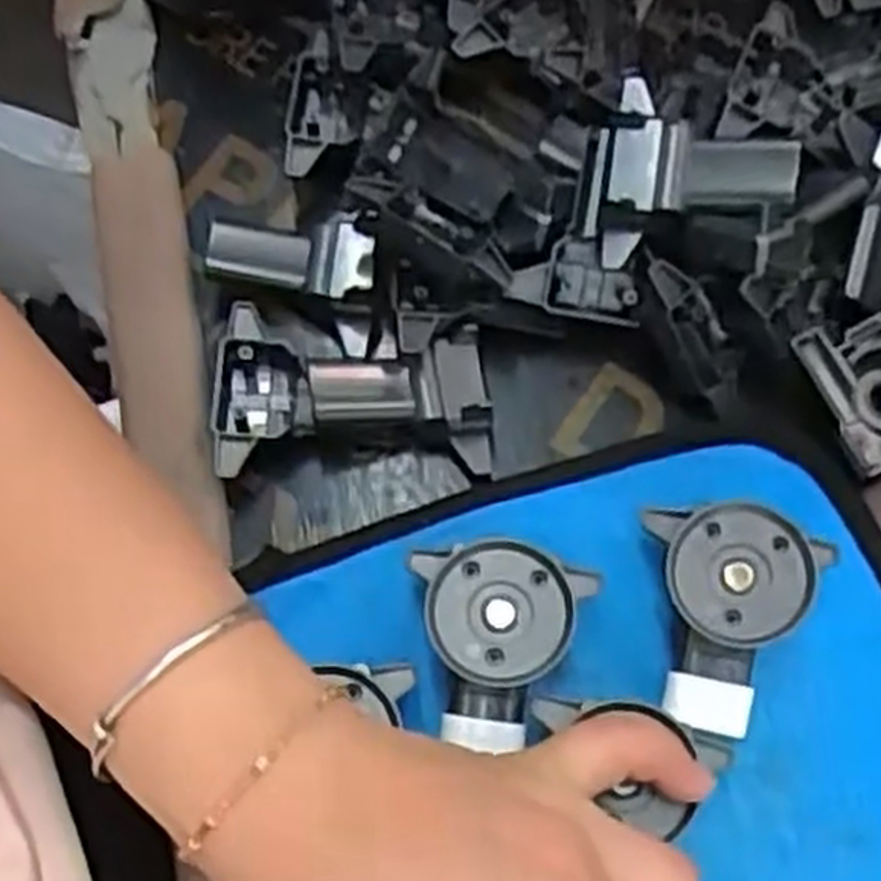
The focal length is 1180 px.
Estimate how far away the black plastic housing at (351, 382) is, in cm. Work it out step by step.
Edges: (211, 394), (488, 388)
True size ≈ 8.8 cm
Size in the image = √((488 − 211)² + (394 − 388)²) = 277 px
Depth = focal length × true size / size in the image = 1180 × 8.8 / 277 = 37.5 cm
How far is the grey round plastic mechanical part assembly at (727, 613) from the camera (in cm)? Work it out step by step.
Edges: (727, 501), (727, 756)
True size ≈ 7.6 cm
Size in the image = 756 − 501 = 255 px
Depth = focal length × true size / size in the image = 1180 × 7.6 / 255 = 35.2 cm
